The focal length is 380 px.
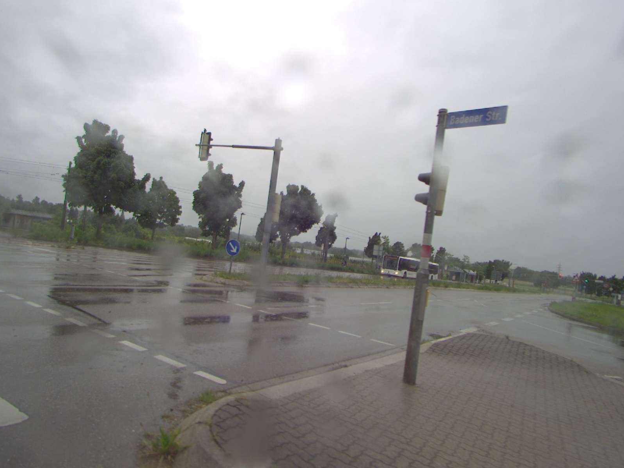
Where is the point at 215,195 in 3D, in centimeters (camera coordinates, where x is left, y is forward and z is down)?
(933, 3676, -355)

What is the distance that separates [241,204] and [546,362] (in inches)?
1342

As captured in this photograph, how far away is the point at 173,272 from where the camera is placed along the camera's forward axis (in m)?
15.3

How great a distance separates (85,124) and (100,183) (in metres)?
5.68

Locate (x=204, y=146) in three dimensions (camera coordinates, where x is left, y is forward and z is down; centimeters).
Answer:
(516, 1826, -402)

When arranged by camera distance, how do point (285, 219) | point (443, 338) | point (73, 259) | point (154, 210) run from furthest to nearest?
point (154, 210), point (285, 219), point (73, 259), point (443, 338)

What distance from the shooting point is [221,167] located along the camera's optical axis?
1529 inches

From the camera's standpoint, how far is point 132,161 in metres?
33.0

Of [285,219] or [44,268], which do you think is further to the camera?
[285,219]

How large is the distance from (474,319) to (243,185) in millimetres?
29837

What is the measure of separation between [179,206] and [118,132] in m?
19.9

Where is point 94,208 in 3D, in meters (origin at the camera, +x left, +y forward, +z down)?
(18.49, 31.83, -2.06)

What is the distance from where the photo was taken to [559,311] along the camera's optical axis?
24454 mm

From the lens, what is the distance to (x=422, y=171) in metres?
4.93

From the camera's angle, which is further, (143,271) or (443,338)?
(143,271)

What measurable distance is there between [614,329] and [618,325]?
360 mm

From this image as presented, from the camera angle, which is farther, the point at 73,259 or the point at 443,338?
the point at 73,259

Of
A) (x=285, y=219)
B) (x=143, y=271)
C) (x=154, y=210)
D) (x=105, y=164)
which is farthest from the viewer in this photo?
(x=154, y=210)

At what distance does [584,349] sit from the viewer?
10.8m

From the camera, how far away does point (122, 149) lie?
32861 mm

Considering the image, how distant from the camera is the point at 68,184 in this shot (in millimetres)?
28887

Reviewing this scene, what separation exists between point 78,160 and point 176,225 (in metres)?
21.5

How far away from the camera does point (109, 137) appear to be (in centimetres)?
3212
